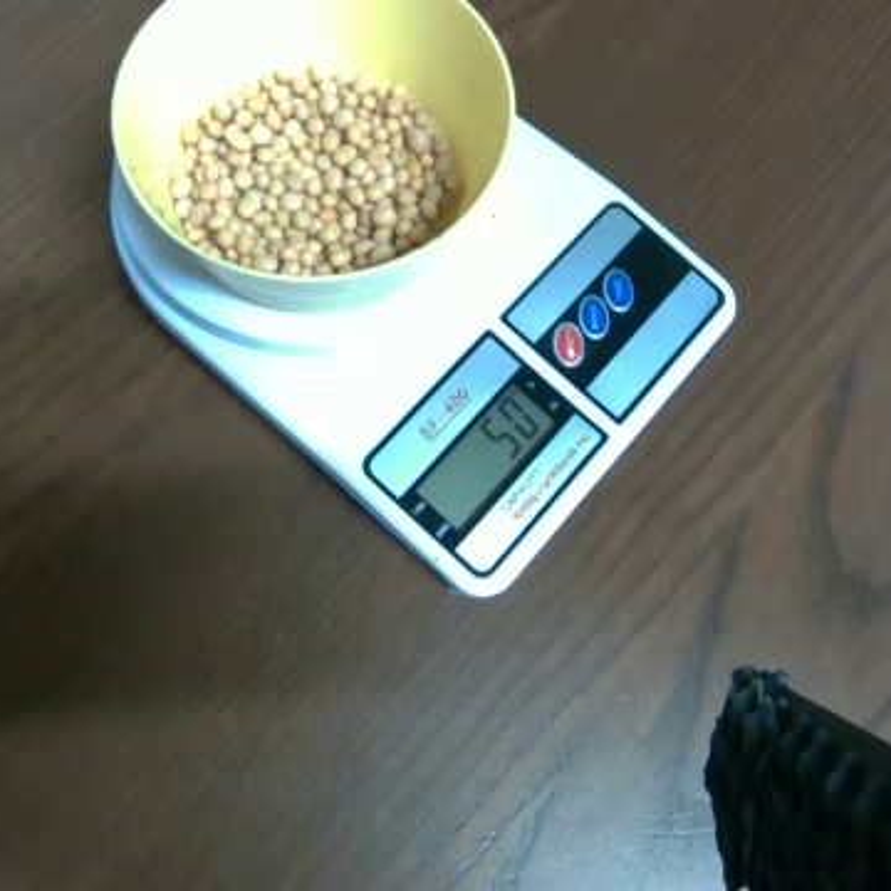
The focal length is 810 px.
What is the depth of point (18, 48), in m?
0.347
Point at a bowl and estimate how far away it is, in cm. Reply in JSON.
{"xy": [214, 45], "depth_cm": 26.4}
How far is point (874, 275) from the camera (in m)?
0.310
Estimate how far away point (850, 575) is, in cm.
27.1
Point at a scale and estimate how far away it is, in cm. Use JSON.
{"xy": [471, 392], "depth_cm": 27.2}
